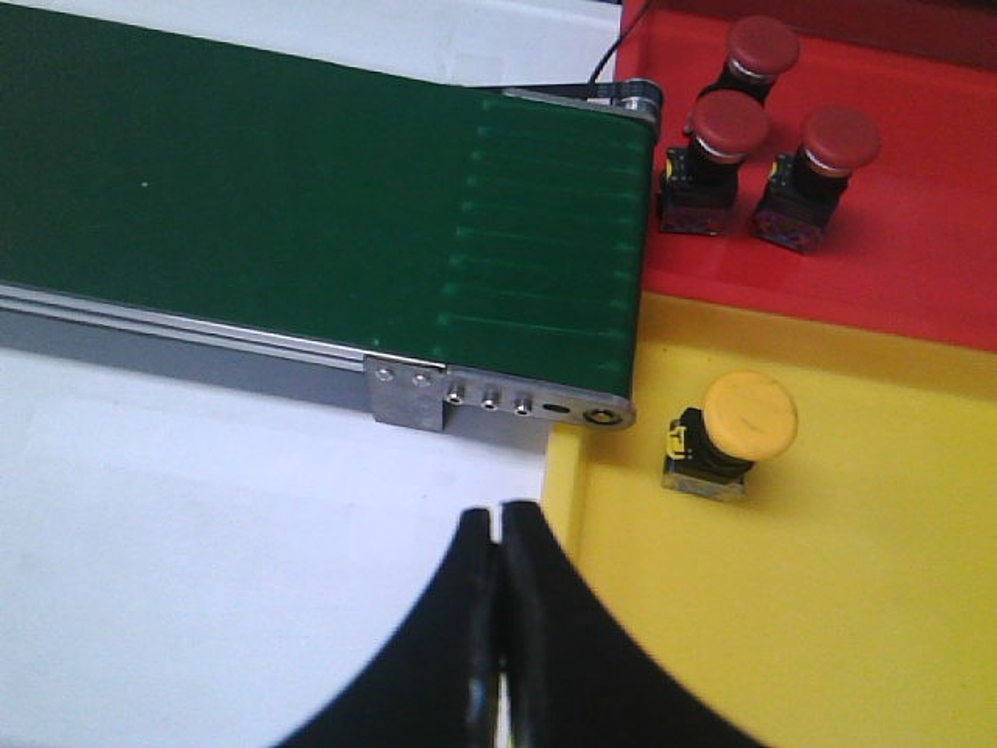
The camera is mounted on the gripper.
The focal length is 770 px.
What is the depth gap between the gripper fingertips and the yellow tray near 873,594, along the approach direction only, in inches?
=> Roughly 7.6 inches ahead of the tips.
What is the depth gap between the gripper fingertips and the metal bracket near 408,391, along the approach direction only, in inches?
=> Roughly 8.2 inches ahead of the tips.
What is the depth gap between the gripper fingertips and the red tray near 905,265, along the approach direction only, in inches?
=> Roughly 12.9 inches ahead of the tips.
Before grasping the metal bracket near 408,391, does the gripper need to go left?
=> Yes.
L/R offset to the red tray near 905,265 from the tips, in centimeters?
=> 22.5 centimeters right or so.
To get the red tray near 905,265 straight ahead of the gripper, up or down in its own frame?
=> It's down.
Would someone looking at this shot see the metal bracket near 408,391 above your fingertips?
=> Yes.
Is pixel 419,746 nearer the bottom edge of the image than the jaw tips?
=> Yes.
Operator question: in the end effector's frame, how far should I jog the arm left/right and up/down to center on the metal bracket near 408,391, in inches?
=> Go 1.6 inches left and 2.4 inches down.
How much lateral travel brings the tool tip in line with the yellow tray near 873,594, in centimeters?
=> 16.7 centimeters right, roughly.
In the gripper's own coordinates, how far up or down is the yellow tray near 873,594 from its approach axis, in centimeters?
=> The gripper should go 15.2 centimeters down.
